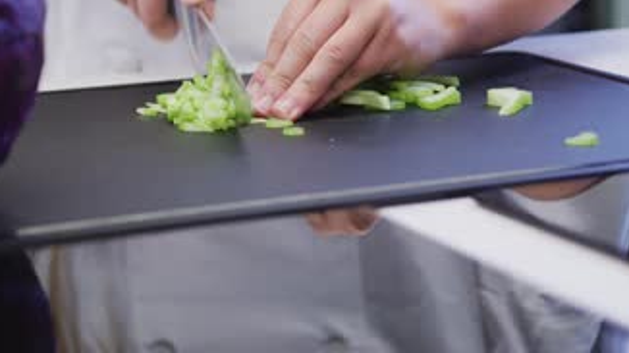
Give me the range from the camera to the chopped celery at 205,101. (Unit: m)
1.41 m

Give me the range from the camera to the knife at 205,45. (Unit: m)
1.51 m

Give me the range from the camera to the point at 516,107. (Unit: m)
1.43 m

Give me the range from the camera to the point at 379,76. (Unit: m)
1.51 m

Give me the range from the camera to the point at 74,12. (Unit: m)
1.79 m

